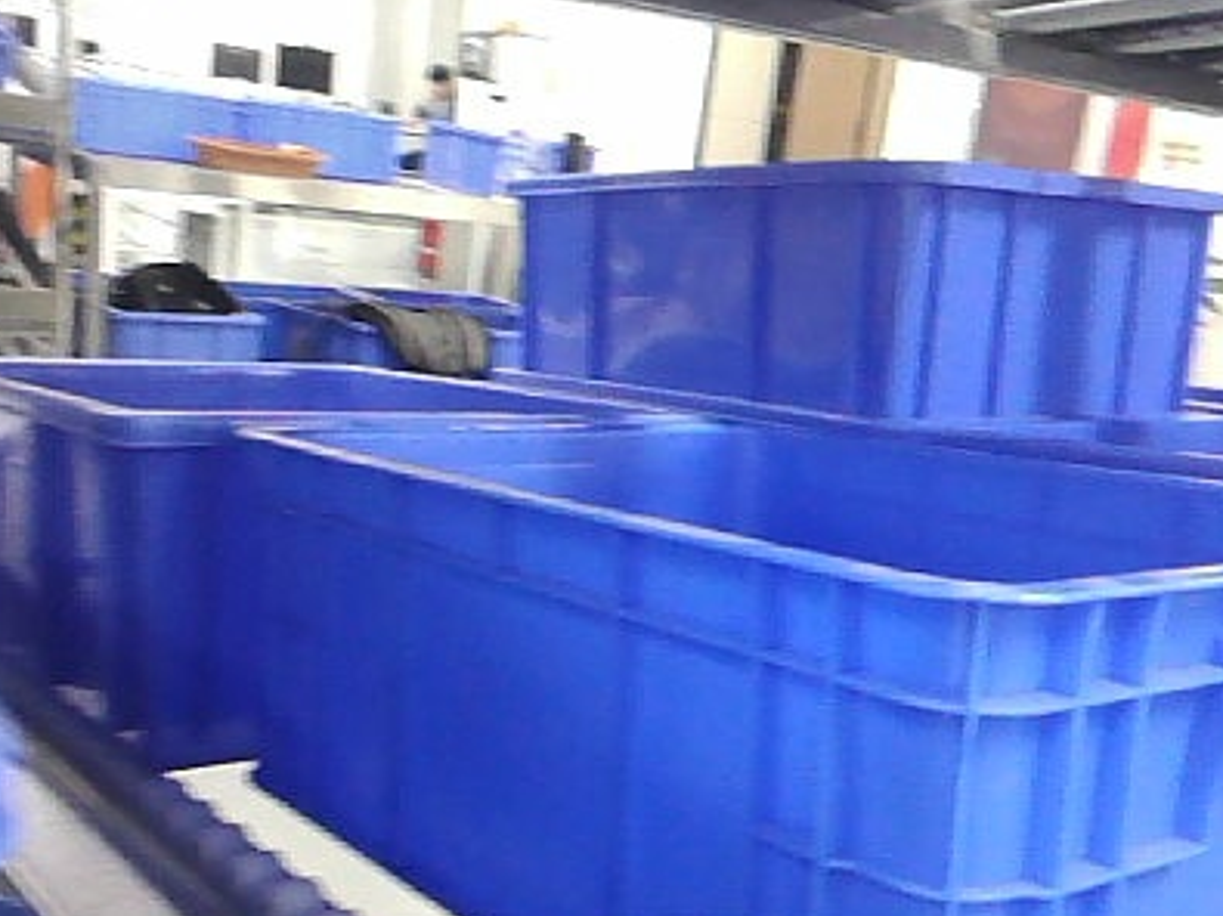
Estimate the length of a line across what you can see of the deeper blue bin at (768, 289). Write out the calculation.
Actual size ≈ 49.8 cm
Endpoints: (525, 283), (1197, 300)
Apparent size = √((1197 - 525)² + (300 - 283)²) = 672 px
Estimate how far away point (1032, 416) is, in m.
1.023
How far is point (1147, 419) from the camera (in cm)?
101.1
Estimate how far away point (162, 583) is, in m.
0.693
